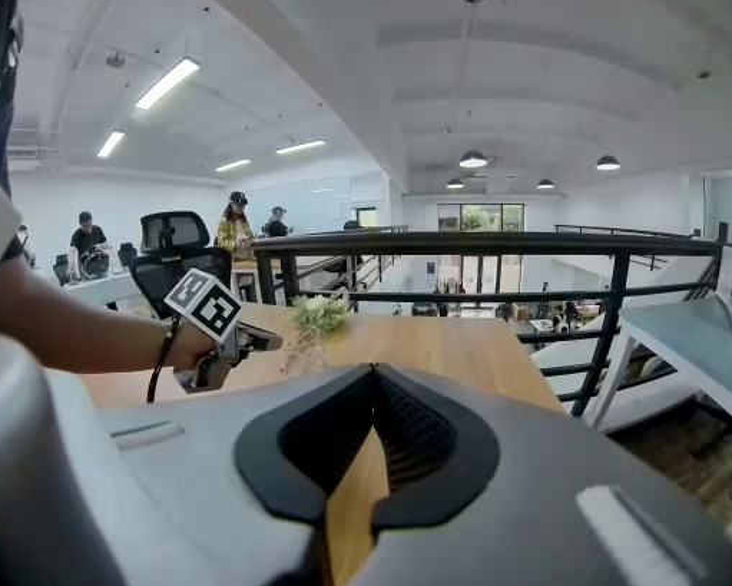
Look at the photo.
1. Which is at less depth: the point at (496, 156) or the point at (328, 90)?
the point at (328, 90)
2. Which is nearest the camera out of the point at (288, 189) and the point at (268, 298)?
the point at (268, 298)
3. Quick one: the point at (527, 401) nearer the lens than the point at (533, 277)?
yes
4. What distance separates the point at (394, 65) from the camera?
2.28 m
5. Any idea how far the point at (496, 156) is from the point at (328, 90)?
5.88 m
